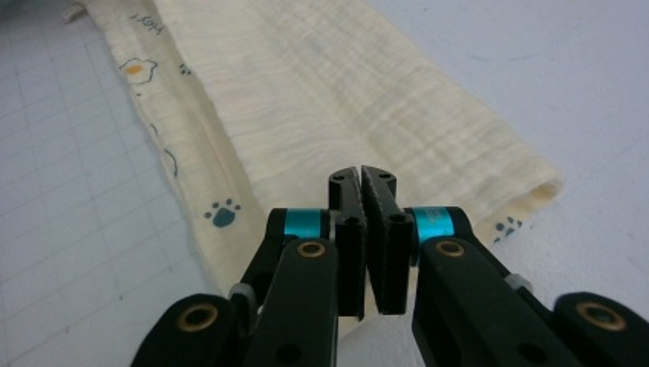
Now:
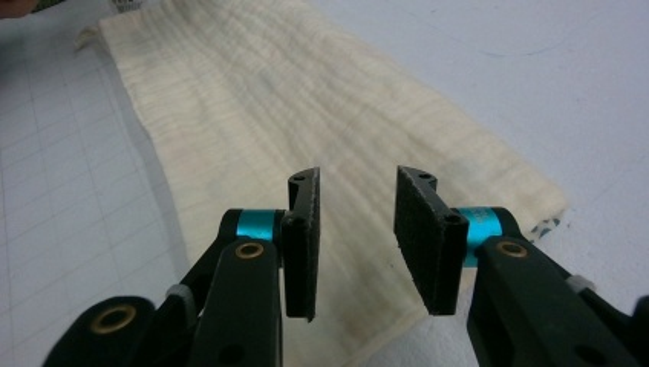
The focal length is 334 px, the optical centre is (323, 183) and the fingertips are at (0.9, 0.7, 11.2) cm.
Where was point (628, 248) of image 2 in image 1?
[580, 250]
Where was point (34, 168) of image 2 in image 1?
[21, 145]
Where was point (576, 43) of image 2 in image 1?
[556, 52]
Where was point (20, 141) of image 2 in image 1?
[6, 116]
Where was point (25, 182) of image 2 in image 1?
[11, 159]
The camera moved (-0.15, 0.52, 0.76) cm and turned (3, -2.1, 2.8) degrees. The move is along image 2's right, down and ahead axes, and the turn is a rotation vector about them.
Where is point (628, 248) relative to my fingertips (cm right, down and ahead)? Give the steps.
In image 1: (580, 250)
Lens distortion: small
With the camera's turn undone = (580, 250) rotated by (-3, 2.1, -2.8) degrees = (607, 257)
Parallax in x = 607 - 628 = -21 px
Pixels from centre = 607 - 323 = 284 px
Depth = (focal length × move right - pixels from centre × move ahead) / parallax = (334 × (-0.15) - 284 × 0.76) / (-21) = (-50.1 - 215.84) / (-21) = -265.94 / (-21) = 12.7 cm
Right of the camera = (x - centre x) × depth / focal length = (628 - 323) × 12.7 / 334 = 11.6 cm
Down from the camera = (y - centre y) × depth / focal length = (248 - 183) × 12.7 / 334 = 2.5 cm
Offset = (right, down, depth) - fingertips = (11.6, 2.5, 12.7) - (0.9, 0.7, 11.2) = (10.7, 1.8, 1.5) cm
Between the fingers? no
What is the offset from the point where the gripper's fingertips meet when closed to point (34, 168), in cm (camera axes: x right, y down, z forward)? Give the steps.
In image 1: (21, 145)
Lens distortion: small
With the camera's turn undone = (21, 145) rotated by (-3, 2.1, -2.8) degrees = (42, 177)
Parallax in y = 177 - 168 = 9 px, too small to triangulate
Estimated depth ≈ 19.8 cm
Right of the camera ≈ -17.4 cm
Down from the camera ≈ -0.8 cm
Offset = (right, down, depth) - fingertips = (-17.4, -0.8, 19.8) - (0.9, 0.7, 11.2) = (-18.3, -1.5, 8.6) cm
Between the fingers? no
